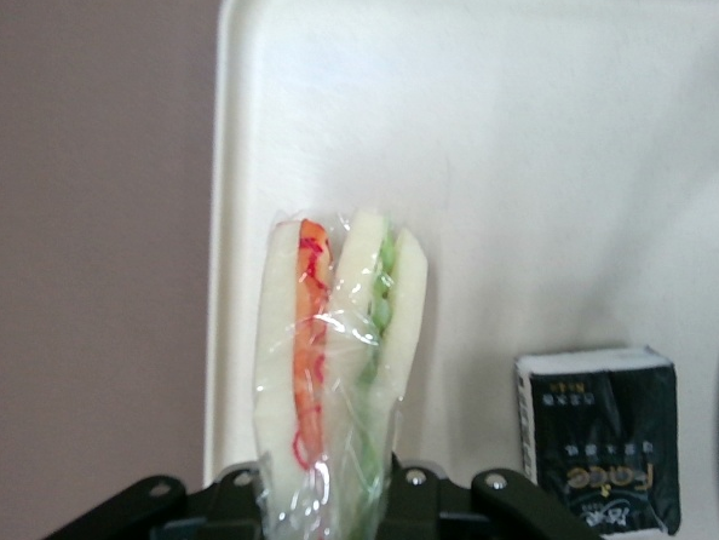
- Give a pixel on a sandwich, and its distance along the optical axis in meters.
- (339, 331), 0.133 m
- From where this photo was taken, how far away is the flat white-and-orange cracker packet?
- No flat white-and-orange cracker packet in view, so I can't say.
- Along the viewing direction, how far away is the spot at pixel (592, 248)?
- 0.183 m.
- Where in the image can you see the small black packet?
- (600, 440)
